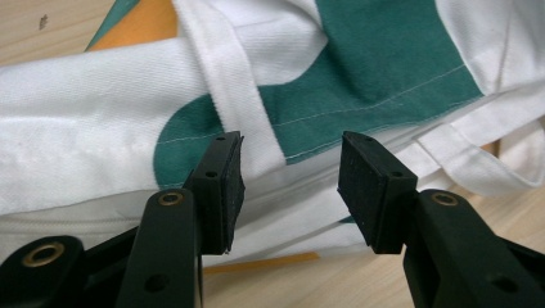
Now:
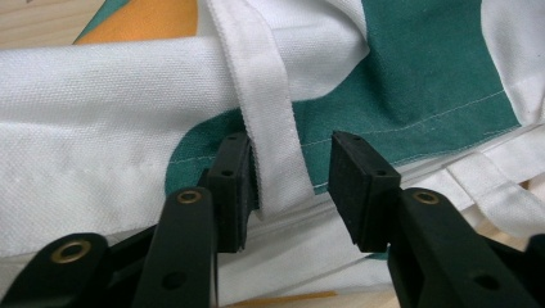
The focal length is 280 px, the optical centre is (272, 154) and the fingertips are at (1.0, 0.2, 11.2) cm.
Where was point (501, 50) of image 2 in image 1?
[458, 28]
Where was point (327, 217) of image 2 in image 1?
[307, 190]
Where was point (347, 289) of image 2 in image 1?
[327, 250]
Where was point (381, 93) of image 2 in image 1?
[345, 75]
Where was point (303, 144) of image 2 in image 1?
[277, 124]
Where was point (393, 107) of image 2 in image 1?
[359, 87]
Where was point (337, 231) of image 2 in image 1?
[316, 201]
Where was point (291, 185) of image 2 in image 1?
[263, 159]
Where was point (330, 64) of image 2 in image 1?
[293, 52]
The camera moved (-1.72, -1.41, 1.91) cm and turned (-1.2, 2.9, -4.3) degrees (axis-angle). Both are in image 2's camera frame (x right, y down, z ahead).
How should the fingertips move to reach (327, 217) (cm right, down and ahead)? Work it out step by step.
In image 1: (307, 190)
Lens distortion: small
Without the rotation = (307, 190) rotated by (1.2, -2.9, 4.3) degrees = (290, 186)
Shift in x = 290 - 327 = -37 px
Pixels from centre = 290 - 272 = 18 px
Depth = (focal length · move right - pixels from centre · move ahead) / shift = (280 · (-1.72) - 18 · 1.91) / (-37) = (-481.6 - 34.38) / (-37) = -515.98 / (-37) = 13.9 cm
Right of the camera = (x - centre x) · depth / focal length = (327 - 272) · 13.9 / 280 = 2.7 cm
Down from the camera = (y - centre y) · depth / focal length = (217 - 154) · 13.9 / 280 = 3.1 cm
Offset = (right, down, depth) - fingertips = (2.7, 3.1, 13.9) - (1.0, 0.2, 11.2) = (1.7, 2.9, 2.7) cm
If I closed now, would that point be between the fingertips? no
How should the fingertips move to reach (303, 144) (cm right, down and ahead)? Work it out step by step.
In image 1: (277, 124)
Lens distortion: small
Without the rotation = (277, 124) rotated by (1.2, -2.9, 4.3) degrees = (265, 118)
Shift in x = 265 - 303 = -38 px
Pixels from centre = 265 - 272 = -7 px
Depth = (focal length · move right - pixels from centre · move ahead) / shift = (280 · (-1.72) - (-7) · 1.91) / (-38) = (-481.6 - (-13.37)) / (-38) = -468.23 / (-38) = 12.3 cm
Right of the camera = (x - centre x) · depth / focal length = (303 - 272) · 12.3 / 280 = 1.4 cm
Down from the camera = (y - centre y) · depth / focal length = (144 - 154) · 12.3 / 280 = -0.4 cm
Offset = (right, down, depth) - fingertips = (1.4, -0.4, 12.3) - (1.0, 0.2, 11.2) = (0.4, -0.6, 1.1) cm
If I closed now, would that point be between the fingertips? maybe
